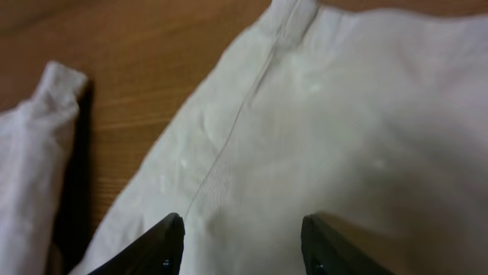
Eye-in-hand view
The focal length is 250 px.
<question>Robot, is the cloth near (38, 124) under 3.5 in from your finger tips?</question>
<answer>no</answer>
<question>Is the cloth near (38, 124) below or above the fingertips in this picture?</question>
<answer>above</answer>
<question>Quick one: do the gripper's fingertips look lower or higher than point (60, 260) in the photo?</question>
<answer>higher</answer>
